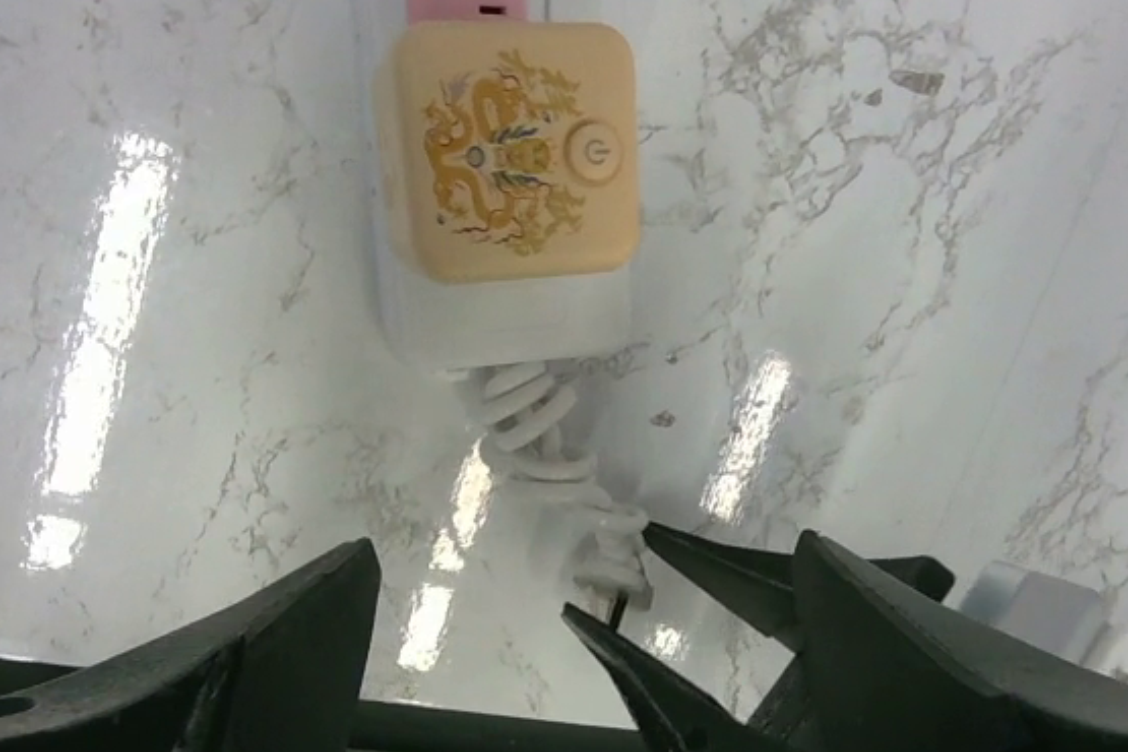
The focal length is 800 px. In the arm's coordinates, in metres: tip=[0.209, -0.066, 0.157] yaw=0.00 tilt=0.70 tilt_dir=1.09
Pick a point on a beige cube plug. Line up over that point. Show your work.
Beige cube plug: pixel (509, 120)
Where the gripper would land: (436, 408)
Gap right in the picture ≈ 0.004 m
Gap up in the picture ≈ 0.084 m
Picture right, in the arm's axes = (cos(yaw), sin(yaw)) = (cos(0.00), sin(0.00)) = (1.000, 0.000)
Picture up, in the arm's axes = (-sin(yaw), cos(yaw)) = (0.000, 1.000)
Move = gap right × picture right + gap up × picture up = 0.004 × (1.000, 0.000) + 0.084 × (0.000, 1.000) = (0.004, 0.084) m
Target = tip + move = (0.209, -0.066) + (0.004, 0.084) = (0.213, 0.018) m
Length of the move = √(0.004² + 0.084²) = 0.084 m
Already lined up (within 0.02 m)? 0.084 ≥ 0.02, so no
